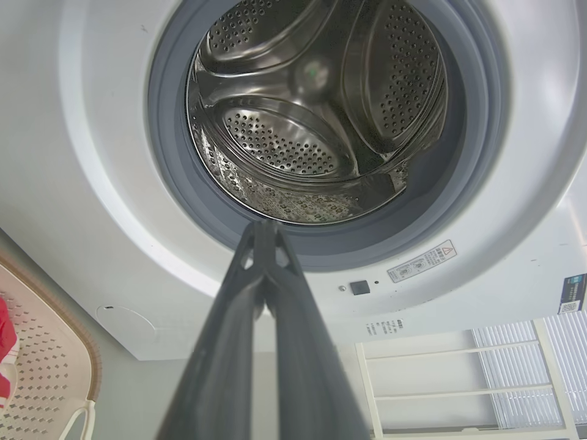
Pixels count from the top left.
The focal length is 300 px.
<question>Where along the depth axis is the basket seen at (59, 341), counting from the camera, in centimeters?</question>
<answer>36.5cm</answer>
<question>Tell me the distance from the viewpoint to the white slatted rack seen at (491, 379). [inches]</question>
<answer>78.9in</answer>
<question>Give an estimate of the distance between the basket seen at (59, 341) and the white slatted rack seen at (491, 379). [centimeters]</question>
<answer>242.8cm</answer>
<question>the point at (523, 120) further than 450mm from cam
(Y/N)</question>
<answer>N</answer>
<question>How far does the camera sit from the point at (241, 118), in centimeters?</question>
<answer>68.8cm</answer>
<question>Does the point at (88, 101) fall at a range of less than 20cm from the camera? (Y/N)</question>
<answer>N</answer>
